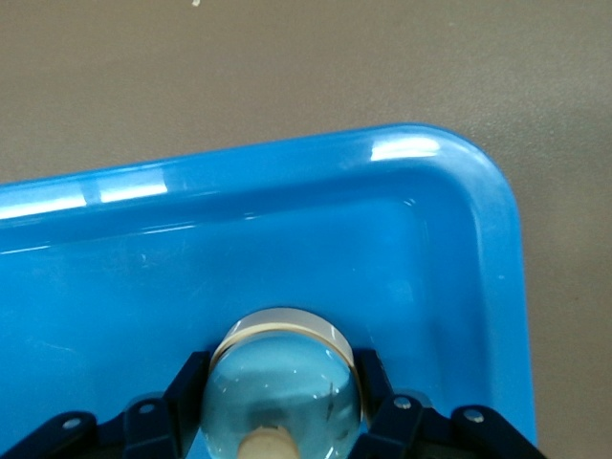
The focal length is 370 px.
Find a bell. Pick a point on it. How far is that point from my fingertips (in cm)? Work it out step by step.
Where the fingertips would meet: at (283, 365), depth ≈ 16.4 cm
Bell: at (283, 383), depth ≈ 12.2 cm
Ahead = object depth − fingertip depth = 12.2 − 16.4 = -4.2 cm
Right of the fingertips ≈ 0.3 cm
Down from the fingertips ≈ -0.9 cm
Total distance = √(ahead² + right² + down²) = √((-4.2)² + 0.3² + (-0.9)²) = 4.3 cm
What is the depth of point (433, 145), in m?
0.114
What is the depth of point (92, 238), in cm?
15.4
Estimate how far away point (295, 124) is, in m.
0.147
